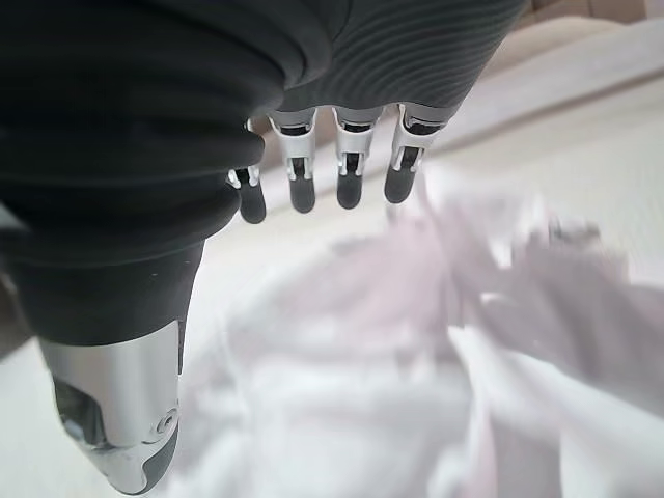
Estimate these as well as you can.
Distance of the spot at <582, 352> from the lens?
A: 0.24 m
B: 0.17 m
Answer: A
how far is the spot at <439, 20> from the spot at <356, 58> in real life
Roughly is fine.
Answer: 0.02 m
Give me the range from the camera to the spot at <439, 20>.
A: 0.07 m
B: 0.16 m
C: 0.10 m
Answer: A
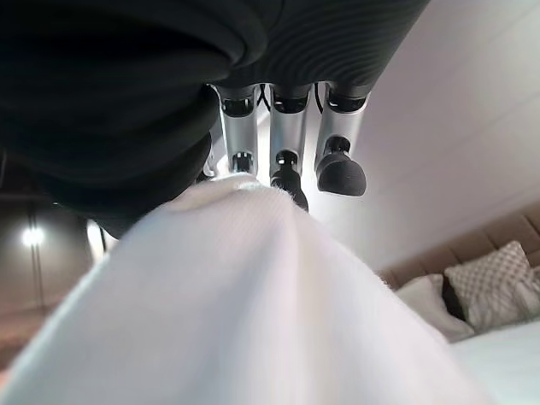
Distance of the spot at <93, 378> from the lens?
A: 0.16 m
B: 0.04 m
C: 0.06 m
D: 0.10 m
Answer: C
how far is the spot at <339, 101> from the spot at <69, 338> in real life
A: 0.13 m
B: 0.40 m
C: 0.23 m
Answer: A
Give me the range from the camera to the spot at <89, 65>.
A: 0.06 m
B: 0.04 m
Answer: B
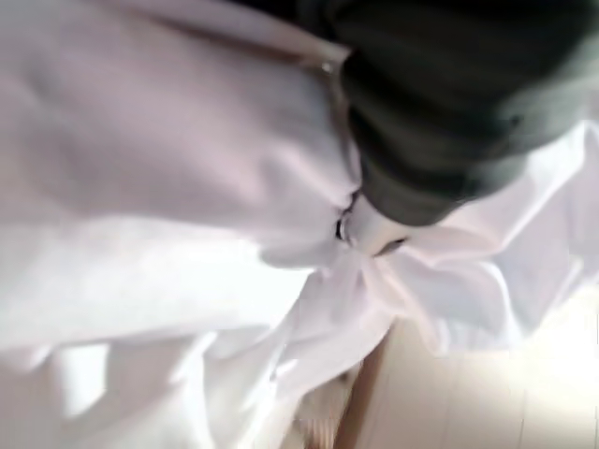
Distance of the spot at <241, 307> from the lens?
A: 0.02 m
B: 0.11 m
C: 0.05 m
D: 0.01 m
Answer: B
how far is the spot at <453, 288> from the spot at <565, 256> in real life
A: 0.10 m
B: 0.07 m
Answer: B
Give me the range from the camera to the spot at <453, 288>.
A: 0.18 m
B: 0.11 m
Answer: B
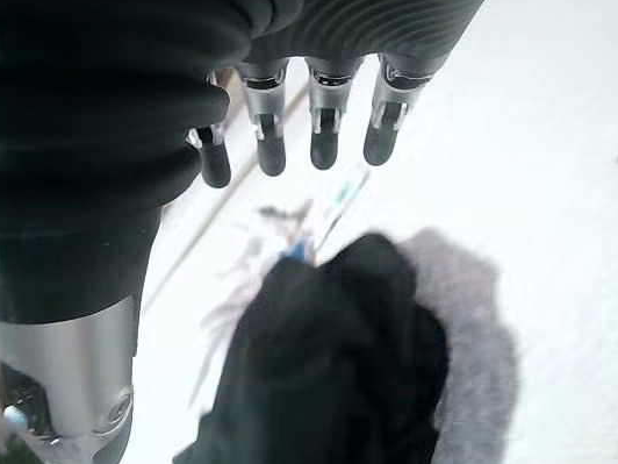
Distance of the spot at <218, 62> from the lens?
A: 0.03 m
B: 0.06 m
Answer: B
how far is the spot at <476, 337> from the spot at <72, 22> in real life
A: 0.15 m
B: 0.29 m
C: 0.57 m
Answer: B
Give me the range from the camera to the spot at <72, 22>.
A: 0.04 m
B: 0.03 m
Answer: A
